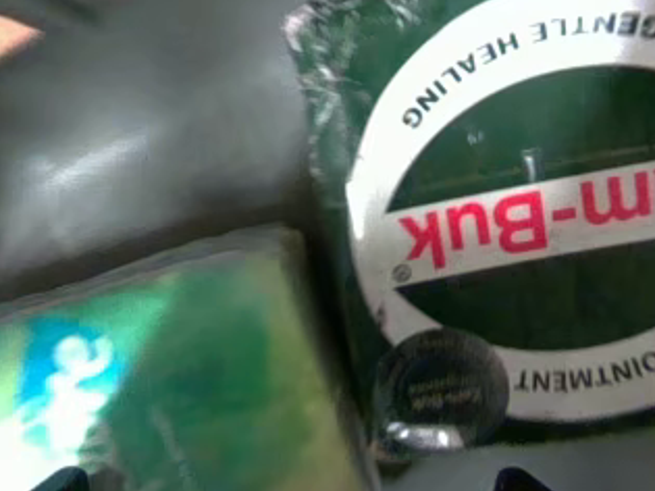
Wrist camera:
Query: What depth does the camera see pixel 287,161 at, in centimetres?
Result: approx. 11.1 cm
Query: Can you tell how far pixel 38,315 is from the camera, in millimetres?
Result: approx. 91 mm
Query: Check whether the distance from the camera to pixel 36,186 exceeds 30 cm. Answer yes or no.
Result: no
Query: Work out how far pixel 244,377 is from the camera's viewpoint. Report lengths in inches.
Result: approx. 3.5 in
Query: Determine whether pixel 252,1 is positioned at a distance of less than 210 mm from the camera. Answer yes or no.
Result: yes
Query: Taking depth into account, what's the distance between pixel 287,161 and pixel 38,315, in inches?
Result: approx. 1.8 in
